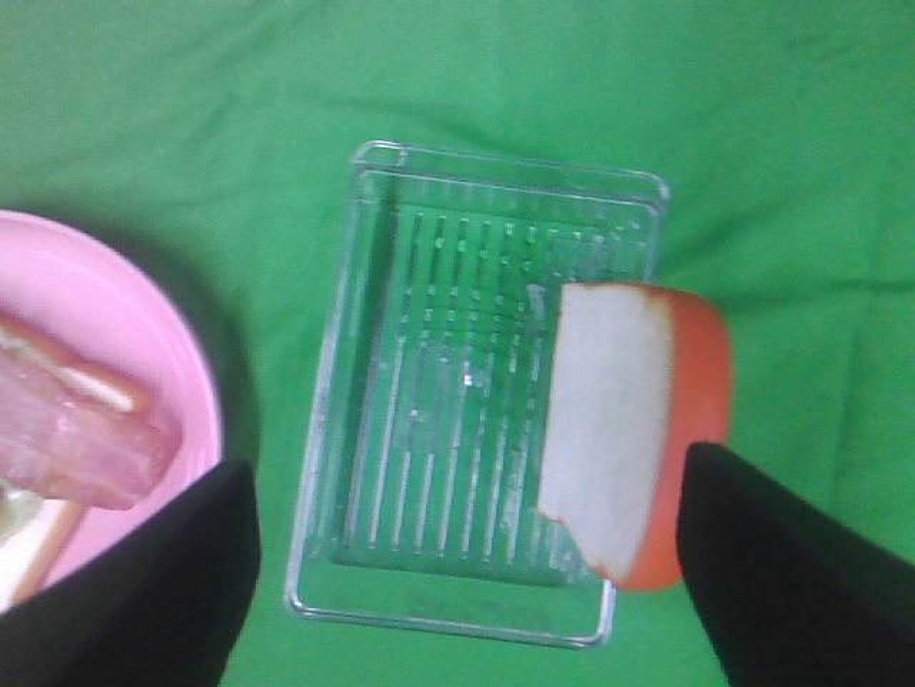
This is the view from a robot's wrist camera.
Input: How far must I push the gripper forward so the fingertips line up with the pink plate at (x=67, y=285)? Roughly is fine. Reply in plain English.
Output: About 220 millimetres, forward only.
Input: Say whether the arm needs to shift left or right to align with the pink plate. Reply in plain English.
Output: The pink plate? left.
